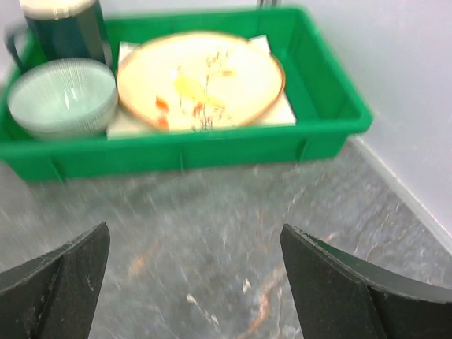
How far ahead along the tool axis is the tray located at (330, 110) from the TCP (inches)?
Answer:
8
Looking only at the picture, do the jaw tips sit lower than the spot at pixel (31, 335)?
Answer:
no
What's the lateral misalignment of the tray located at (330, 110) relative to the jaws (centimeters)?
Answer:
right: 15
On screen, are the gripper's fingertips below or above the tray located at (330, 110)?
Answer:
below
